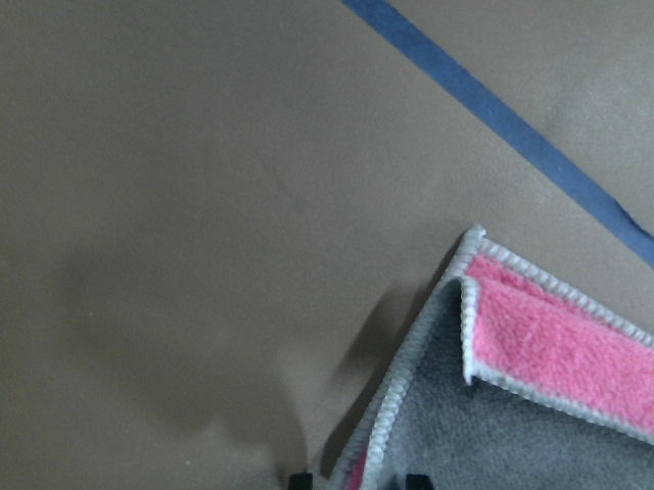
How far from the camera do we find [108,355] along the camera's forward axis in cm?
15.2

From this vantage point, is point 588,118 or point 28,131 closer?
point 28,131

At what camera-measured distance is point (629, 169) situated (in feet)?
0.559

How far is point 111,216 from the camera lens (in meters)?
0.150

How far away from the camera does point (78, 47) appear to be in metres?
0.147

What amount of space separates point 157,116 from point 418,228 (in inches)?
3.64

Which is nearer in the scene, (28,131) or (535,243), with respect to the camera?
(28,131)

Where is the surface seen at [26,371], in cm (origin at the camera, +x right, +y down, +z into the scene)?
(-9.5, 3.9, 14.9)

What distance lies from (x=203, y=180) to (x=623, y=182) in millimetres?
147

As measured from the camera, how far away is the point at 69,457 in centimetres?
15.2

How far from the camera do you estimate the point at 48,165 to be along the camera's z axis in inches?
5.81

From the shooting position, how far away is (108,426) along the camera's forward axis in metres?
0.153

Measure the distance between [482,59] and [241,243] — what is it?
0.338ft

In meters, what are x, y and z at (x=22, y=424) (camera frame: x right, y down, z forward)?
(-0.097, 0.056, 0.150)

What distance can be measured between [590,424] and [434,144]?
0.114 metres

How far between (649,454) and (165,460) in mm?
172

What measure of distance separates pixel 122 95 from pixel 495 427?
16.6cm

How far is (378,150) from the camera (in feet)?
0.523

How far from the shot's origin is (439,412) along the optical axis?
16.3cm

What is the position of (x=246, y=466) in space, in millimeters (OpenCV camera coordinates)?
(-27, 73, 159)
